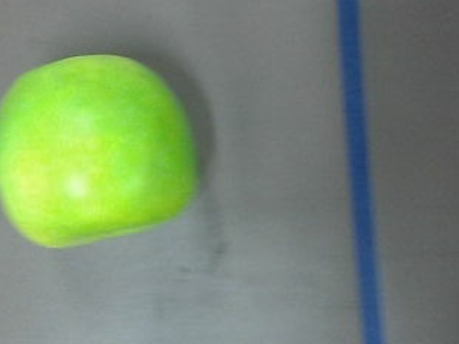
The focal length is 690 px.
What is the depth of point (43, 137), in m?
0.254
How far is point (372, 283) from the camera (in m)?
0.323
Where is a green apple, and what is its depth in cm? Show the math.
Pixel: (94, 157)
Edge pixels: (70, 57), (111, 237)
Size in the image = sqrt((111 - 70)^2 + (237 - 57)^2) = 185 px
Actual size ≈ 7.1 cm
Distance = focal length * actual size / size in the image = 690 * 7.1 / 185 = 26.5 cm
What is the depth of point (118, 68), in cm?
26.5
